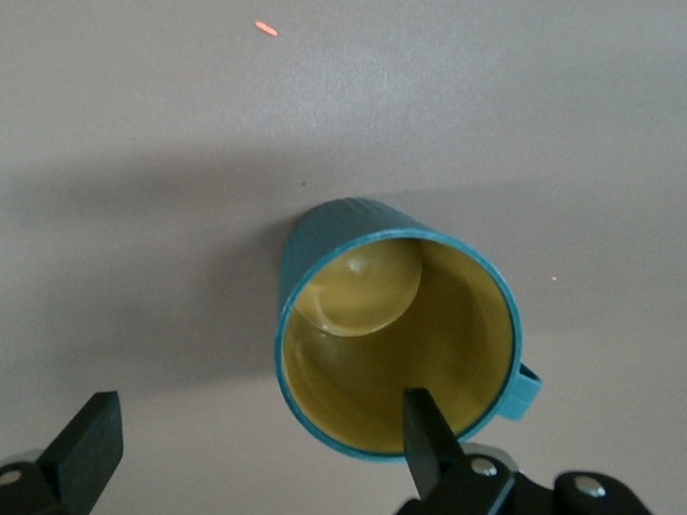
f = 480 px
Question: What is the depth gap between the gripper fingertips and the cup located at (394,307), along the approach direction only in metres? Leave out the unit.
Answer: 0.087

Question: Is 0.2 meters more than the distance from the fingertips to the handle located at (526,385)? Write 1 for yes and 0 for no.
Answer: 1

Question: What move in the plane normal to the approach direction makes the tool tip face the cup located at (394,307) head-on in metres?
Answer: 0.064 right, 0.006 up

